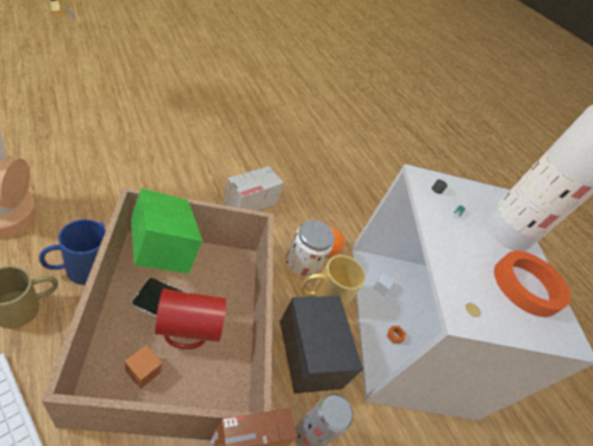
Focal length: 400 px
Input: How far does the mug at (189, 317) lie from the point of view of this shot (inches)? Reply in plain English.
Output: The mug at (189, 317) is at a depth of 25.2 inches.
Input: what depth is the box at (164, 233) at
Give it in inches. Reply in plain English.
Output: Measured from the camera, the box at (164, 233) is 24.3 inches away.
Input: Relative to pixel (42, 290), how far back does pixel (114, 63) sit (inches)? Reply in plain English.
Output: From the viewpoint, pixel (114, 63) is farther than pixel (42, 290) by approximately 21.0 inches.
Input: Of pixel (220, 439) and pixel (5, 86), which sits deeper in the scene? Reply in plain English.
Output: Checking pixel (220, 439) against pixel (5, 86), the farther from the camera turns out to be pixel (5, 86).
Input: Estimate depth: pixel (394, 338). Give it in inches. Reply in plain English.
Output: Pixel (394, 338) is at a depth of 32.5 inches.
